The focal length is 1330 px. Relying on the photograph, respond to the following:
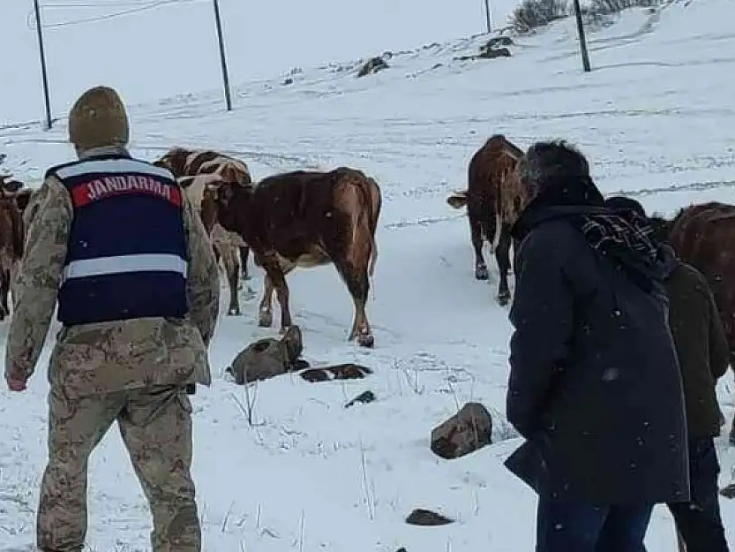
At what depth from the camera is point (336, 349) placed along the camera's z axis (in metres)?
13.2

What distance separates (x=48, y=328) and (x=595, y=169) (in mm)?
21075

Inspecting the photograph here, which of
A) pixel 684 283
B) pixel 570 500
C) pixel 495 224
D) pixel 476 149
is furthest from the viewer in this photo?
pixel 476 149

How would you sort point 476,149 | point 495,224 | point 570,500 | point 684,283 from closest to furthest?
point 570,500
point 684,283
point 495,224
point 476,149

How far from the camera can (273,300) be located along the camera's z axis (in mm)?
16166

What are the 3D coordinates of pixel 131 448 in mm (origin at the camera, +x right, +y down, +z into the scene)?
(-949, 693, 5320)

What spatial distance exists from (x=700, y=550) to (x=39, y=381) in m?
7.56

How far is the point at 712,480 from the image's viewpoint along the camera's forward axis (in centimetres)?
519

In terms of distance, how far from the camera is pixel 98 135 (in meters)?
5.24

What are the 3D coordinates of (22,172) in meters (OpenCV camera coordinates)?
(-9.22, -2.76, 35.24)

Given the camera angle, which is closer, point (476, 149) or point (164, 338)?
point (164, 338)

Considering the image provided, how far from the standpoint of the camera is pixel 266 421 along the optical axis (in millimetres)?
9627

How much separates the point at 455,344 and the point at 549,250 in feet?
31.0

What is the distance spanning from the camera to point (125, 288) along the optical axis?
5.03 m

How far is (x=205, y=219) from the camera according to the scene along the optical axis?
15.9 m

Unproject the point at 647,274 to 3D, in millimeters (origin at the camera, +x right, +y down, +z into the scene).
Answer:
(931, -6, 4432)

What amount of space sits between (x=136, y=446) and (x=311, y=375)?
5891 mm

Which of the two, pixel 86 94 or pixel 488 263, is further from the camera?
pixel 488 263

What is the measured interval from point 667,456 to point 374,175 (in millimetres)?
23841

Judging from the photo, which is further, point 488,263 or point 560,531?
point 488,263

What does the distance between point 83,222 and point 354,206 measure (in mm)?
8909

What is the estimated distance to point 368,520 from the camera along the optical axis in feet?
23.7

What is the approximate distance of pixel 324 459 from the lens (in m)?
8.55
